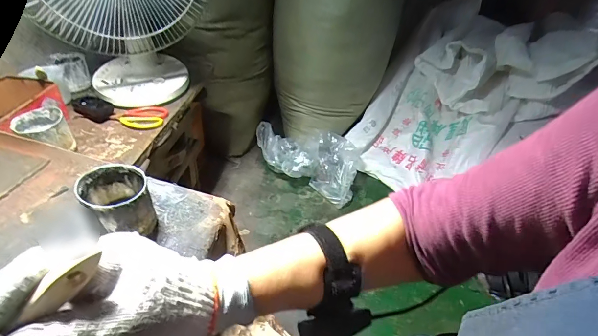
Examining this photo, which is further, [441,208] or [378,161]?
[378,161]

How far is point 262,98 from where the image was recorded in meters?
1.573

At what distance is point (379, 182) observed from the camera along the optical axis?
1.487m

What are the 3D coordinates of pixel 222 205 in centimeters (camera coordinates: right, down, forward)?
(-12.9, 6.3, 58.3)

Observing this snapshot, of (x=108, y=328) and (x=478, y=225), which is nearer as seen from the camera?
(x=108, y=328)

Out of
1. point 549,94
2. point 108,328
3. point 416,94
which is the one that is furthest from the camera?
point 416,94

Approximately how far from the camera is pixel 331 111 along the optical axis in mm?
1540

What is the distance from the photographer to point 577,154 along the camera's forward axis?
20.7 cm

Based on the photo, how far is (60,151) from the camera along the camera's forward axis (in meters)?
0.655

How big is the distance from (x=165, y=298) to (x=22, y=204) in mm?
489

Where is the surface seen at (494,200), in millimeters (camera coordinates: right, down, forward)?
(145, 25, 256)

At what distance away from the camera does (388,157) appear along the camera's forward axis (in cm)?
153.1

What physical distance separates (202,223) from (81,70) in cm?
67.9

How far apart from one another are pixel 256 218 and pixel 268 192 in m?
0.168

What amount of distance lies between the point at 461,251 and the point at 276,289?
161mm

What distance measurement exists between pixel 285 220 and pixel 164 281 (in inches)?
41.45

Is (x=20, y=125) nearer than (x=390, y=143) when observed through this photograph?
Yes

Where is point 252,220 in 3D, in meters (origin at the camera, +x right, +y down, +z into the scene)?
(-0.174, 0.198, 1.283)

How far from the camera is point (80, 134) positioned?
2.574 feet

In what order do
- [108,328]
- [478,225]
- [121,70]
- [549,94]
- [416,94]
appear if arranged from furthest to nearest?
[416,94], [549,94], [121,70], [478,225], [108,328]

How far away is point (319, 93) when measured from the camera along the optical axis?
4.643ft

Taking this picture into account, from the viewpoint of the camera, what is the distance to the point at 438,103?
1.581 metres

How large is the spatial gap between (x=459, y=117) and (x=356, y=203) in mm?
598
